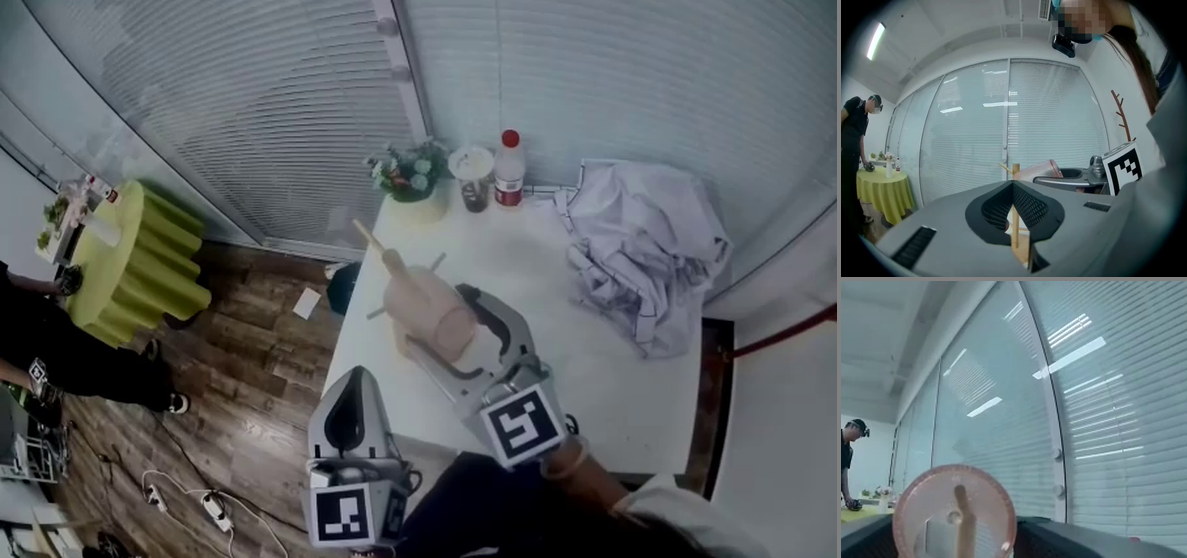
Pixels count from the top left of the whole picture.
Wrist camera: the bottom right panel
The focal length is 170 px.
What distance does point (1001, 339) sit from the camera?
862mm

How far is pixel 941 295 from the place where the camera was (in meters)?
1.840

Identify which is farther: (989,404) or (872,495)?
(872,495)

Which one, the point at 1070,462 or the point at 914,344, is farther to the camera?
the point at 914,344

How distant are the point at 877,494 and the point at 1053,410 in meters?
2.492

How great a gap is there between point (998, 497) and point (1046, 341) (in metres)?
0.684

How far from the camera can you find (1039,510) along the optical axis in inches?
20.00

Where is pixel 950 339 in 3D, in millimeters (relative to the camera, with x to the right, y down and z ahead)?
(-535, -752, 1402)

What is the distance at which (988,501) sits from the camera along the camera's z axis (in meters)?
0.075

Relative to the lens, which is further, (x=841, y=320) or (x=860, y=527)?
(x=841, y=320)

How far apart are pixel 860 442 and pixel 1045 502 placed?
12.990 feet

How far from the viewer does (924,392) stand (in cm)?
181.7

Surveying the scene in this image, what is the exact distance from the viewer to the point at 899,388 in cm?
328.5

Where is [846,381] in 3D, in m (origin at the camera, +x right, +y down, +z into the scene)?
(-3.742, -1.025, 2.576)

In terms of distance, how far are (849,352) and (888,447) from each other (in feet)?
7.276

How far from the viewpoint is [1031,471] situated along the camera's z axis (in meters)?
0.572

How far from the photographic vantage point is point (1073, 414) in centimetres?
52.9
